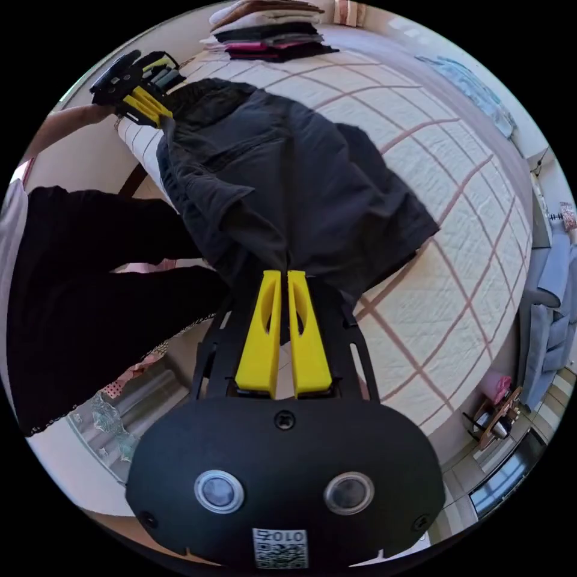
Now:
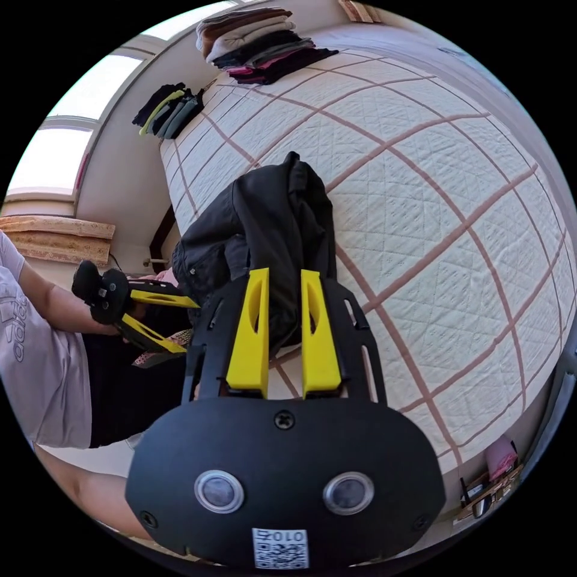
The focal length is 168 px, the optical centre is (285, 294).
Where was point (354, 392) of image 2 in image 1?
on the gripper
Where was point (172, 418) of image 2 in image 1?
on the gripper
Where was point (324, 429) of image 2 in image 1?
on the gripper
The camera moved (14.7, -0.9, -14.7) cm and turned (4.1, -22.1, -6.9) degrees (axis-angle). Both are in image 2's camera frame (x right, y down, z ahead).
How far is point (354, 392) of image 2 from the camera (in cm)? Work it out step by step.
Match in image 1: it moves with the camera, so can't triangulate
Estimated depth: about 5.7 cm
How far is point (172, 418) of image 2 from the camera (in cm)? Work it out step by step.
Match in image 1: it moves with the camera, so can't triangulate
Estimated depth: about 4.1 cm
